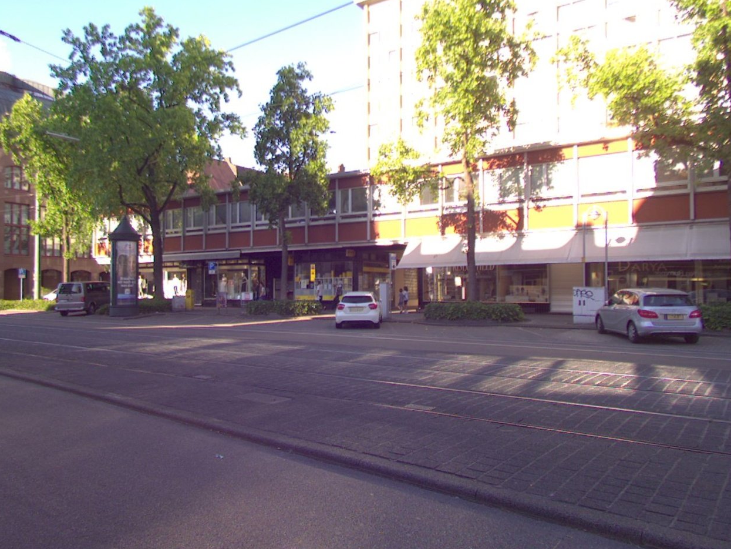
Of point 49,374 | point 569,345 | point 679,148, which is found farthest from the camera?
point 679,148

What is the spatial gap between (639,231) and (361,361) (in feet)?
63.7

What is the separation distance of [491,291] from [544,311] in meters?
5.92

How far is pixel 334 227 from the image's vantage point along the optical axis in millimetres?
34821

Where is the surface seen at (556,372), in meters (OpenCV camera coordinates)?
(3.06, 1.54, 9.76)

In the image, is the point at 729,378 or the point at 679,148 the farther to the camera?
the point at 679,148

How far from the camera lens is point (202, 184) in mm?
35911

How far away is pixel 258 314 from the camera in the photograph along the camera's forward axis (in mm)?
29763

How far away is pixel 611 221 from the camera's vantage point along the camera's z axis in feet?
87.6

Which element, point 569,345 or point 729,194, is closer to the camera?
point 569,345

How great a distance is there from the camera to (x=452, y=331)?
2207 cm

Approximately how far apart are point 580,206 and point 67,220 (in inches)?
1356

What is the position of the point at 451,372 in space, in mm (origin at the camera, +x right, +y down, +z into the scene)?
(1370, 1542, 9617)

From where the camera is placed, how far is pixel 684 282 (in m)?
27.8

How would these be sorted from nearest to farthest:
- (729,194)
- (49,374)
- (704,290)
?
(49,374) < (729,194) < (704,290)

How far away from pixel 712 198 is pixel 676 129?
5.10 metres

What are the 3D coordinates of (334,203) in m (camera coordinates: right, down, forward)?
(-1.83, -4.07, 34.68)

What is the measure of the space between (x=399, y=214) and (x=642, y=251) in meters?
14.2

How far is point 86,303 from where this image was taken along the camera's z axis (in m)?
32.7

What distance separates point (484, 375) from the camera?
9.25 metres

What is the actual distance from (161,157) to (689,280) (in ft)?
92.7

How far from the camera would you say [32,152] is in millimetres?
38734
